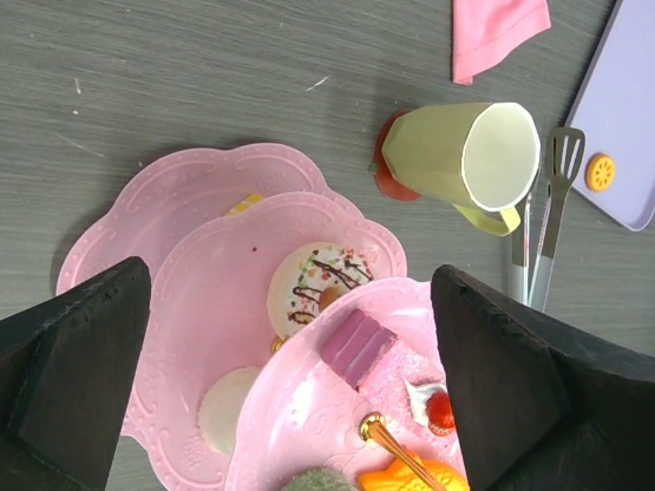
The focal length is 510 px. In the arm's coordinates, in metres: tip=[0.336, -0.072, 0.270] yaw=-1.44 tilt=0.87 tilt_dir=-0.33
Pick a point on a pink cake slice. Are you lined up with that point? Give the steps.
Pink cake slice: pixel (360, 340)
Going straight down, the gripper lands at: (132, 201)
Offset right in the picture ≈ 0.048 m
Offset up in the picture ≈ -0.040 m
Picture right, in the arm's axes = (cos(yaw), sin(yaw)) = (cos(-1.44), sin(-1.44)) = (0.130, -0.991)
Picture up, in the arm's axes = (-sin(yaw), cos(yaw)) = (0.991, 0.130)
Move = offset right × picture right + offset up × picture up = 0.048 × (0.130, -0.991) + (-0.040) × (0.991, 0.130) = (-0.033, -0.053) m
New position = tip + move = (0.336, -0.072) + (-0.033, -0.053) = (0.303, -0.125) m
Length of the move = √((-0.033)² + (-0.053)²) = 0.062 m
Lined up (within 0.02 m)? 0.062 ≥ 0.02, so no
